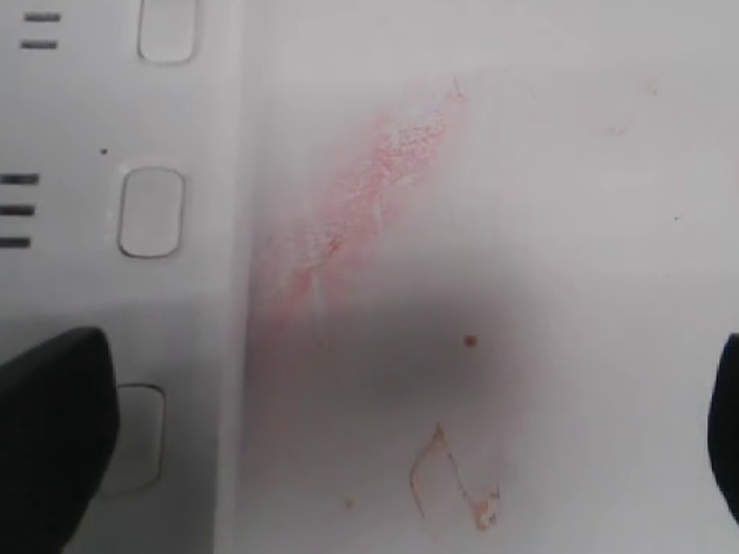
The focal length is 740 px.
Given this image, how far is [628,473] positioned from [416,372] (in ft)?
0.172

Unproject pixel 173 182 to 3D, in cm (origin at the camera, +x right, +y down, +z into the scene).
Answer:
(-3.9, -1.9, 15.0)

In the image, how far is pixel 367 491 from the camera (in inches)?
6.56

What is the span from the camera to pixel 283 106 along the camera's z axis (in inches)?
7.23

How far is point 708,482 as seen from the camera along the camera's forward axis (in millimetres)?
170

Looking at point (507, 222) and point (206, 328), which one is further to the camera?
point (507, 222)

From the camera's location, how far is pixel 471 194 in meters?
0.181

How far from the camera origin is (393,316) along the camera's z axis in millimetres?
174

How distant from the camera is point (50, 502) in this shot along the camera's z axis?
0.108 meters

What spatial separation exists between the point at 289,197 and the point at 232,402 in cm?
4.9

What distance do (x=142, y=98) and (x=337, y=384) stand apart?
7.5cm

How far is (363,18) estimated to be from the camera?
0.190 m

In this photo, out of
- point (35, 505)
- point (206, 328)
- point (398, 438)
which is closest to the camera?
point (35, 505)

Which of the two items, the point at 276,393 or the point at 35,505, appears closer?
the point at 35,505

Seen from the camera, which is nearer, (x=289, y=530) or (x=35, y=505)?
(x=35, y=505)

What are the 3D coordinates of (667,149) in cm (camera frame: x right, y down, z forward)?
(7.6, -3.2, 18.5)

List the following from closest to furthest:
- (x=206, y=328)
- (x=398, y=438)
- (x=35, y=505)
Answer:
(x=35, y=505)
(x=206, y=328)
(x=398, y=438)

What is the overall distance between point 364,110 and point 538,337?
7.0 cm

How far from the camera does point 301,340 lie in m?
0.172

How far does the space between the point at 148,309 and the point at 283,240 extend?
0.136 feet

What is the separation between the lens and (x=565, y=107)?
187mm

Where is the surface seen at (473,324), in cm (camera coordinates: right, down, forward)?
(2.4, 1.1, 17.5)

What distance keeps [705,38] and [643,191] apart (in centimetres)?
4.9
